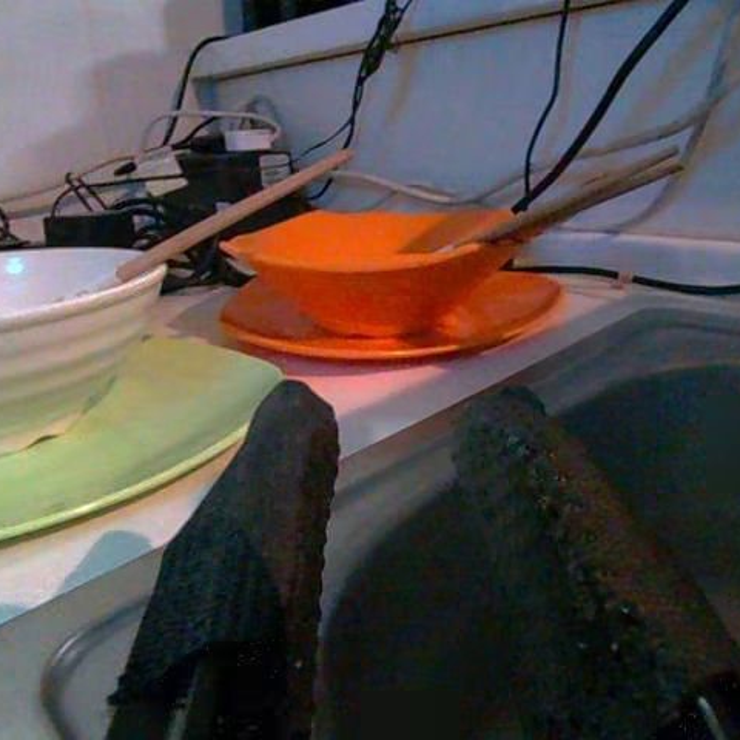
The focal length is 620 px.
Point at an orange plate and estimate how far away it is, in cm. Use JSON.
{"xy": [506, 304], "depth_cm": 37.6}
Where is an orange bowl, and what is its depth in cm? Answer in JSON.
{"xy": [400, 301], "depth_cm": 32.9}
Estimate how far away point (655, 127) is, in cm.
40.5
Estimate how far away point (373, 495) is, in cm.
21.3
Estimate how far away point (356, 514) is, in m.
0.204
